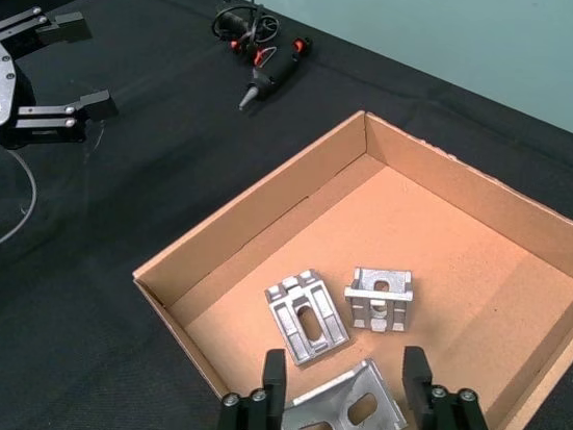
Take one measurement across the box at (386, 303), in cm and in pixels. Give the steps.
Actual size ~ 20.3 cm
Edge pixels: (218, 212), (549, 391)
Size in the image = sqrt((549 - 218)**2 + (391 - 212)**2) = 376 px
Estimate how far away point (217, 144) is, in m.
0.373
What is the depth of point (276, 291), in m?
0.246
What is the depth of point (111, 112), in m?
0.280
